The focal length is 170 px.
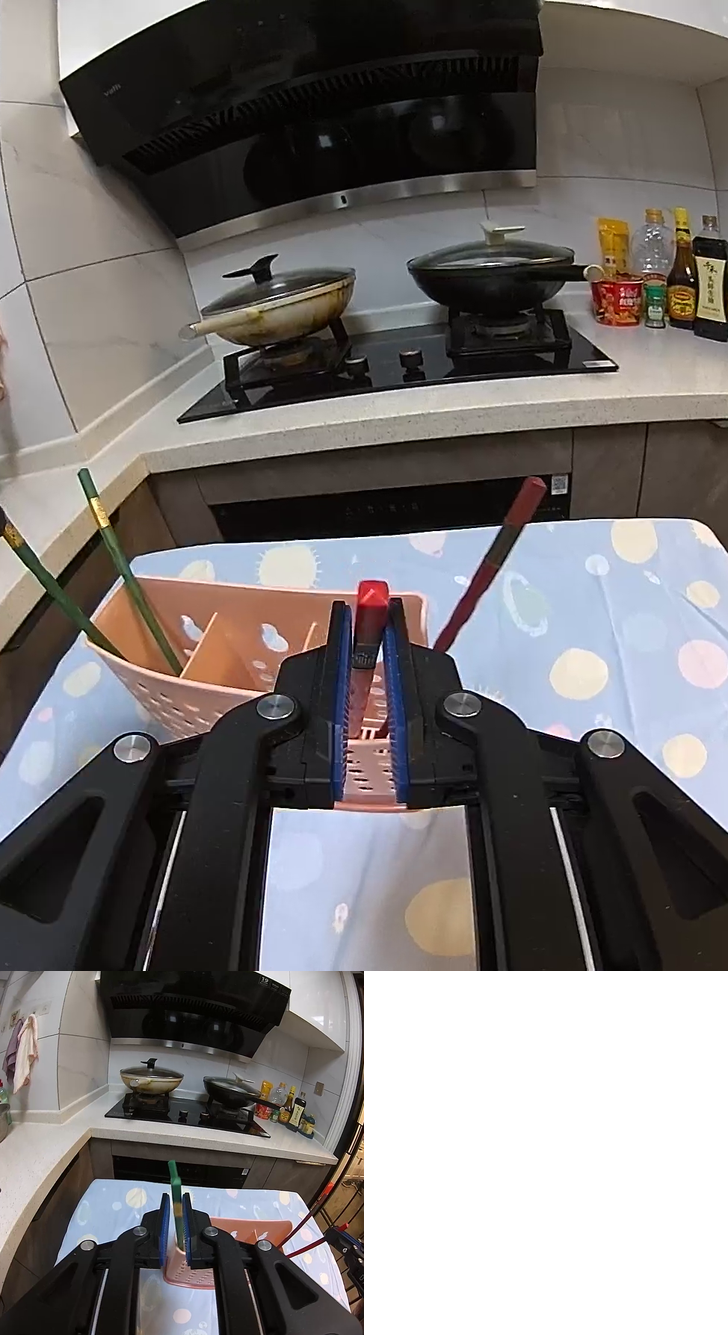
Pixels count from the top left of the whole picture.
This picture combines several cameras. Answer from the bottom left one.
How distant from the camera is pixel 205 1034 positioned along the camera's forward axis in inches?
31.97

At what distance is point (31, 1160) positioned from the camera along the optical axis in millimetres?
345

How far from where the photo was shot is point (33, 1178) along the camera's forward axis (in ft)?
0.980

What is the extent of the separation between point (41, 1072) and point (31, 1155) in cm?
33.6

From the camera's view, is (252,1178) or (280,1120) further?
(280,1120)

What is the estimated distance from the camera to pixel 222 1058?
98.3cm

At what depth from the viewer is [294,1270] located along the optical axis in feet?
0.143

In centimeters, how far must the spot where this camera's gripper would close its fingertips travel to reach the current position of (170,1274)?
18.5

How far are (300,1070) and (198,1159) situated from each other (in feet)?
3.798

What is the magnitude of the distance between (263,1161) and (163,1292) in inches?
25.82

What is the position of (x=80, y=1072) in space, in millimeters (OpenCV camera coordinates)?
(-463, -371, 628)

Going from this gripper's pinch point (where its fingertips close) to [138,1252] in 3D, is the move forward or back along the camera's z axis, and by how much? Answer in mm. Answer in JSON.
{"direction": "back", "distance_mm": 67}

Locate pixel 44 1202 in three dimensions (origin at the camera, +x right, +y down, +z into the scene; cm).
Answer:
(-32.9, 12.0, 30.4)

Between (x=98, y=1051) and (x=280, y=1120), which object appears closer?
(x=98, y=1051)

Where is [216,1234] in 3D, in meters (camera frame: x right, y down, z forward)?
(0.016, 0.037, 0.072)

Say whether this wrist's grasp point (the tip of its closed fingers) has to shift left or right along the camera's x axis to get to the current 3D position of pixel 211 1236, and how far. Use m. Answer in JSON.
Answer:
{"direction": "right", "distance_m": 0.018}

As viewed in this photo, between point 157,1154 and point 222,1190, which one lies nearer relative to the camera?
point 222,1190

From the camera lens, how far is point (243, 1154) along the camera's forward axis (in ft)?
2.216

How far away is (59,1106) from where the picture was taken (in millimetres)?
526

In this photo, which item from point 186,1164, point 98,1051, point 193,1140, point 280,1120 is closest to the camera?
point 193,1140

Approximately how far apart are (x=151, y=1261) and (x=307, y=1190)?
1.152 metres

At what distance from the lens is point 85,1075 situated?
0.692 m

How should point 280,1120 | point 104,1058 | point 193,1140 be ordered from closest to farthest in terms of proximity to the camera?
point 193,1140 → point 104,1058 → point 280,1120

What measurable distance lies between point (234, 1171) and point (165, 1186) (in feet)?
1.325

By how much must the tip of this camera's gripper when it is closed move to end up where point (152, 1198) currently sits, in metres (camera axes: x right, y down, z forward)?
(-0.066, 0.075, 0.271)

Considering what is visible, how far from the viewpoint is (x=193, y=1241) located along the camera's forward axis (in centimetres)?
7.1

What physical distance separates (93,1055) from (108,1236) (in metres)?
0.844
